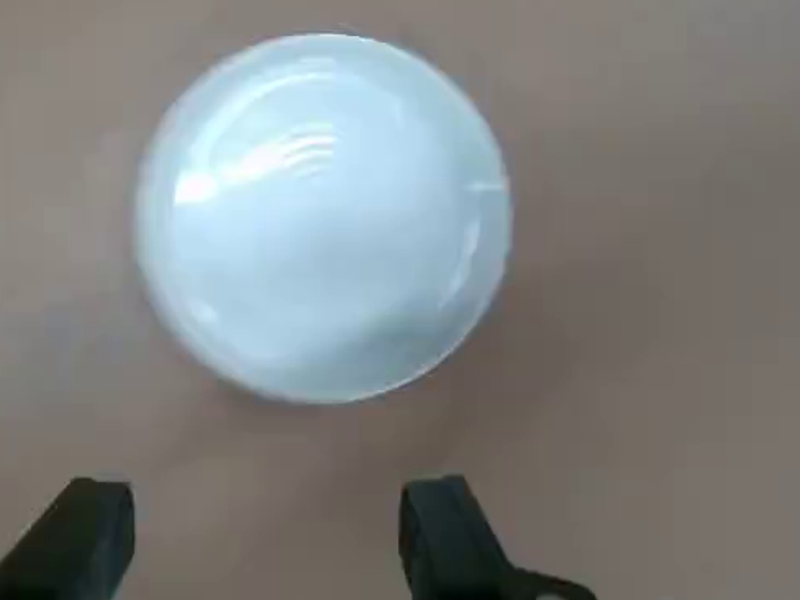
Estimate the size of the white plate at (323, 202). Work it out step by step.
Physical size ~ 19.2 cm
Edges: (135, 218), (510, 218)
Size in the image = 510 - 135 = 375 px
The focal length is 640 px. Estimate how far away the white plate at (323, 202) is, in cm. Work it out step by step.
Depth = focal length * physical size / size in the image = 640 * 19.2 / 375 = 32.8 cm
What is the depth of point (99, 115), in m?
0.329
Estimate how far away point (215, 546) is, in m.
0.363
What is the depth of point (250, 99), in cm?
32.2
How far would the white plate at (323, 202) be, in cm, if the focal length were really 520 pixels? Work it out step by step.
Depth = focal length * physical size / size in the image = 520 * 19.2 / 375 = 26.6 cm
